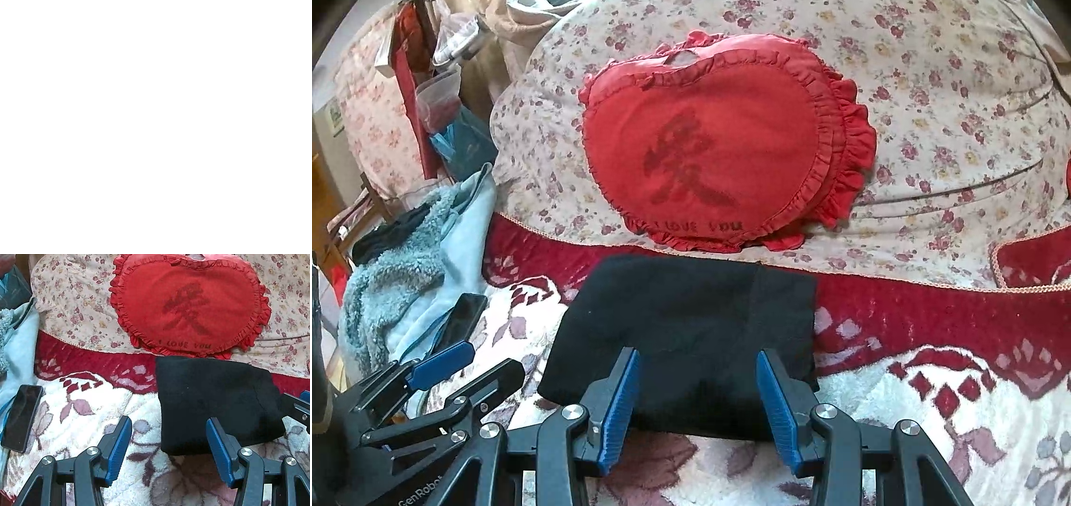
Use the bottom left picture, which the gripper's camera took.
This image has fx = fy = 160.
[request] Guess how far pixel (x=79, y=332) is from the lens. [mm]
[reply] 508 mm
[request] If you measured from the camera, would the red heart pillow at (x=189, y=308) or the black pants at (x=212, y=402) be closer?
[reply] The black pants
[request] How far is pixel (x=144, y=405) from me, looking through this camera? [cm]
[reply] 27.3 cm
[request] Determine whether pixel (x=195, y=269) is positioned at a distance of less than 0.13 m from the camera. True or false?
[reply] False
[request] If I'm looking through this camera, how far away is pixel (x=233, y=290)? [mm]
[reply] 305 mm
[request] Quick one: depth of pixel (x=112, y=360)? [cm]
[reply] 38.3 cm
